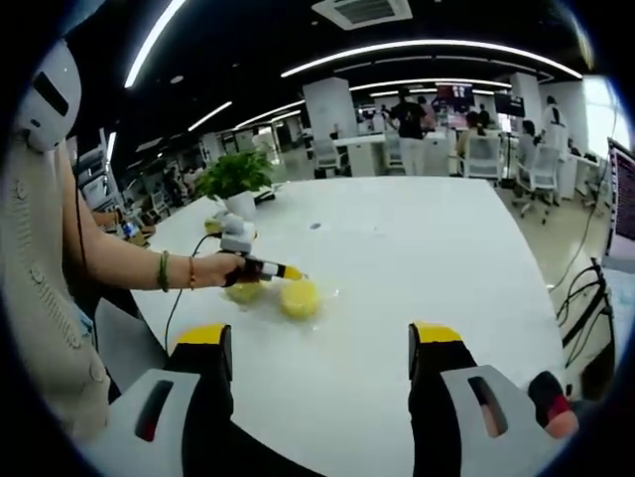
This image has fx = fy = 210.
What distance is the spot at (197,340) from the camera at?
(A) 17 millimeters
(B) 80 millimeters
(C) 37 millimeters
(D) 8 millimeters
B
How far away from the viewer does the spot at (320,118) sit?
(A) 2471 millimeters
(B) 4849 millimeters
B
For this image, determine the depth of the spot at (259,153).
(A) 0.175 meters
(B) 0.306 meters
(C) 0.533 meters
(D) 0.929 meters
D
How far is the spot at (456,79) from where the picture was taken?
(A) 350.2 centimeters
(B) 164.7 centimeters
A
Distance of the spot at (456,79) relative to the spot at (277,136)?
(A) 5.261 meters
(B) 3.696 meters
A
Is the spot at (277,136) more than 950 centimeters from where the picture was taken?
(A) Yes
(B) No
B
